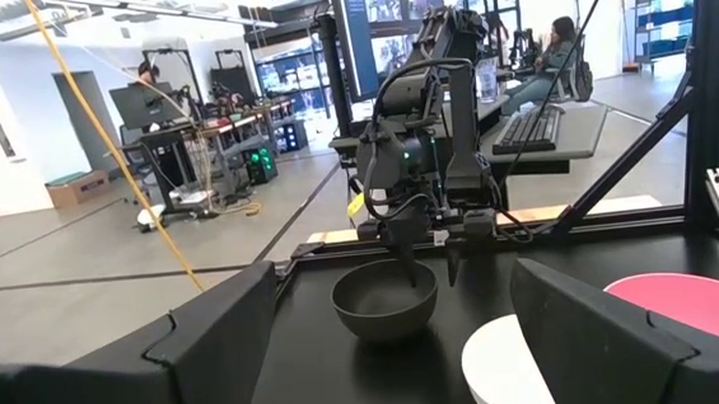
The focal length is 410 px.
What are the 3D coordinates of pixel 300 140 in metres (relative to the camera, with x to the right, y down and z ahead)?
(-0.834, -0.874, 5.874)

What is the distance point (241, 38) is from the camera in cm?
553.3

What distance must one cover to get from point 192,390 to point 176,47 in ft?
19.793

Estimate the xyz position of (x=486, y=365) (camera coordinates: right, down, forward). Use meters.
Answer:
(0.134, 0.172, 0.429)

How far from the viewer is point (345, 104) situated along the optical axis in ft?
4.299

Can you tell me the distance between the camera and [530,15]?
4616 millimetres

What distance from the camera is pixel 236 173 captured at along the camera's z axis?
4.697 m

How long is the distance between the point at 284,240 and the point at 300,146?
9.562 ft

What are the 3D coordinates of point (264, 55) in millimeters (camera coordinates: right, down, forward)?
(-1283, -1972, 5549)

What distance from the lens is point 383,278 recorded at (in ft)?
2.103

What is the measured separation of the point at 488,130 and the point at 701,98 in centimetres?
74.4

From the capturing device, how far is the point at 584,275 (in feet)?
2.051

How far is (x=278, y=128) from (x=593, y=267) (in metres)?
5.456

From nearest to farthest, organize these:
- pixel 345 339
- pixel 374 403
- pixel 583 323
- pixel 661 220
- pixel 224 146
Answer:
pixel 583 323
pixel 374 403
pixel 345 339
pixel 661 220
pixel 224 146

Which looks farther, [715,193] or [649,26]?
[649,26]

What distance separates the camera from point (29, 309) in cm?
293.3

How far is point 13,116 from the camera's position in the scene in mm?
5140

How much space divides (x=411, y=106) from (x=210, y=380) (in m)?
0.466

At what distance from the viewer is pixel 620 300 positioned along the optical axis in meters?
0.078

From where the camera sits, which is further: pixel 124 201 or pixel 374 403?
pixel 124 201

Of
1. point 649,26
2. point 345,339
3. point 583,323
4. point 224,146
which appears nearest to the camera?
point 583,323

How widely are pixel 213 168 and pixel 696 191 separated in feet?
14.521
